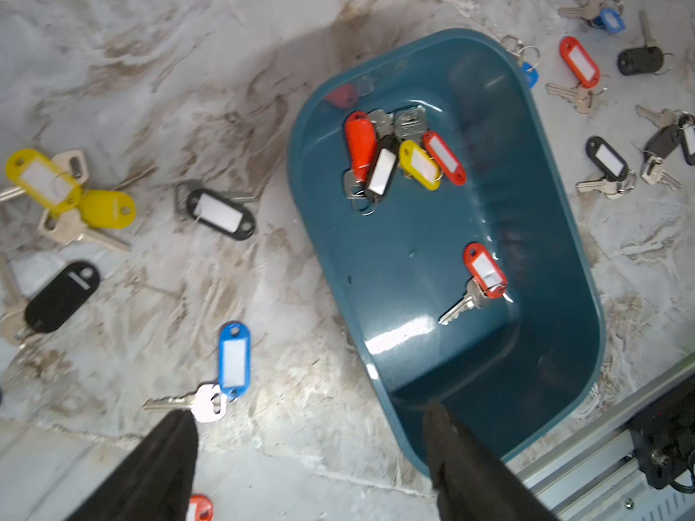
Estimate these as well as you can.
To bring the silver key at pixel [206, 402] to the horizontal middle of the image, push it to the right.
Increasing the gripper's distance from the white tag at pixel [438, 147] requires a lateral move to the left.
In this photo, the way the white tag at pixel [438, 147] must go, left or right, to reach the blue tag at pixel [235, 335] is left.
